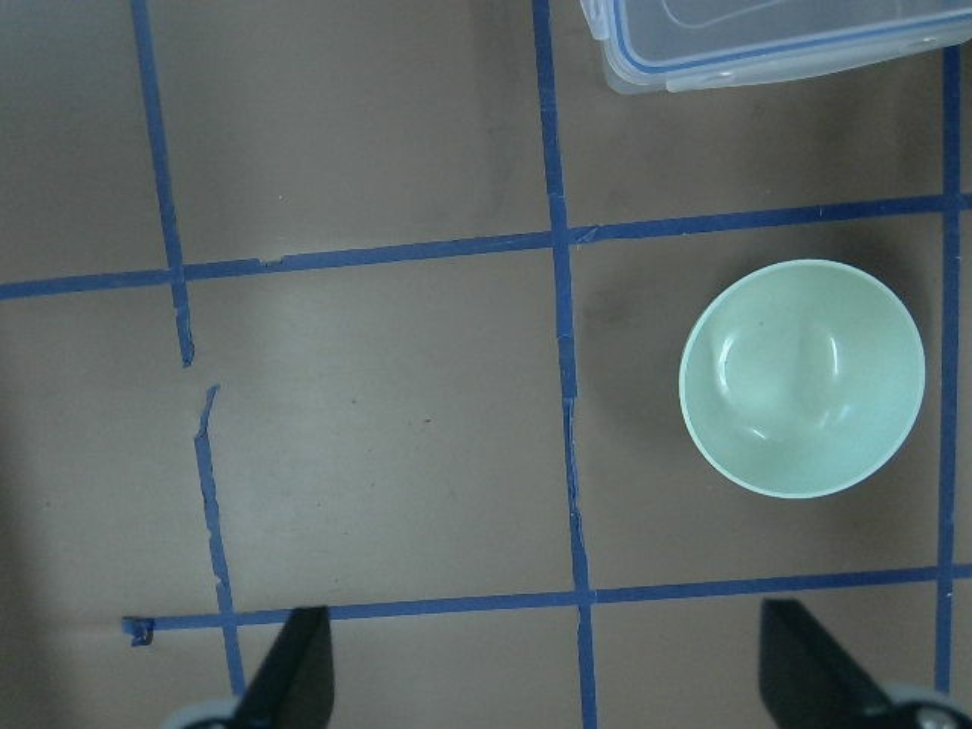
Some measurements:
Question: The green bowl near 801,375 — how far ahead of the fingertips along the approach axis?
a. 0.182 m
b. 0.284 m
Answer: b.

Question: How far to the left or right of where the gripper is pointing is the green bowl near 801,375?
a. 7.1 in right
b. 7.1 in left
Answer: a.

